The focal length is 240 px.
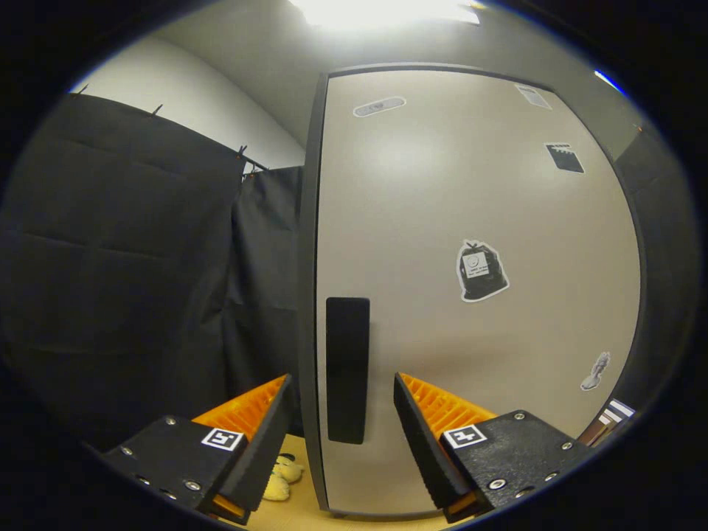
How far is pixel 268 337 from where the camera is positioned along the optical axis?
95.6 centimetres

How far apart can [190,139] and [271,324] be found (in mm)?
1143

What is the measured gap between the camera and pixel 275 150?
2040 mm

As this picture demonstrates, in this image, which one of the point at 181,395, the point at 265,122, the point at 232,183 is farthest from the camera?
the point at 265,122

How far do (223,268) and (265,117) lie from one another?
192.4cm

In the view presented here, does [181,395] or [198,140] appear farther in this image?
[198,140]

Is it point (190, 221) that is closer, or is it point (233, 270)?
point (190, 221)

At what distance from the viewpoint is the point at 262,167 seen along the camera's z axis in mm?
1433

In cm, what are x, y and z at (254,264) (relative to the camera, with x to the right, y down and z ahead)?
(-47.8, -0.8, 107.1)

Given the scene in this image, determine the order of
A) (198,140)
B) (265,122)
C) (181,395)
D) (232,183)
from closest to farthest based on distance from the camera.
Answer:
1. (181,395)
2. (198,140)
3. (232,183)
4. (265,122)

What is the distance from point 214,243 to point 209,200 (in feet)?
0.836

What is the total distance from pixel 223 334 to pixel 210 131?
1.559 metres

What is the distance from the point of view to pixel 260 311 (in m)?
0.996

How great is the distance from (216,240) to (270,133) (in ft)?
5.474

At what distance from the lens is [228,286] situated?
3.429 ft

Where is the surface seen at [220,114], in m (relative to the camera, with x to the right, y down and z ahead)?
(-1.018, -1.363, 1.269)

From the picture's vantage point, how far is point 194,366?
76.8 centimetres

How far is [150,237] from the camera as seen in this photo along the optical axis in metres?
0.680

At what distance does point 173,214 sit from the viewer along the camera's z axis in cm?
79.2

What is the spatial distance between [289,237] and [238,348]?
66.8cm

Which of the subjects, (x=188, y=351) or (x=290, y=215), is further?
(x=290, y=215)

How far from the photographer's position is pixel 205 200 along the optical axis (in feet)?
3.163

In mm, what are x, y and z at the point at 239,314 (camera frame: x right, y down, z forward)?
(-536, 261, 995)
